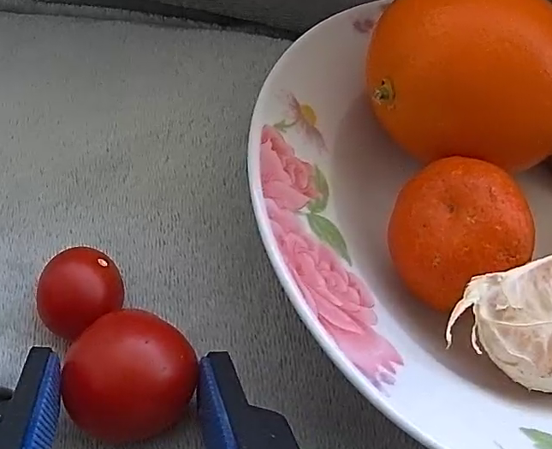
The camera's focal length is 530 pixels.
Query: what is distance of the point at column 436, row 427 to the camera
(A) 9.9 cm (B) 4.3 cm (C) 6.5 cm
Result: A
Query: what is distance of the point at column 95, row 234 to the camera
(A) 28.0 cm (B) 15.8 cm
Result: B
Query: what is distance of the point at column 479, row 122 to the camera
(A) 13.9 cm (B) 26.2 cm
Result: A
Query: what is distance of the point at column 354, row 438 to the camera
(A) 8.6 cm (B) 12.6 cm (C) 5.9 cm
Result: B
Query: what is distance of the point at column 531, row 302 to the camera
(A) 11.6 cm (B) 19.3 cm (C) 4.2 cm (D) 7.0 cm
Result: A
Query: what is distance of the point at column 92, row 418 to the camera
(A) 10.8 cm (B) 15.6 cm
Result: A
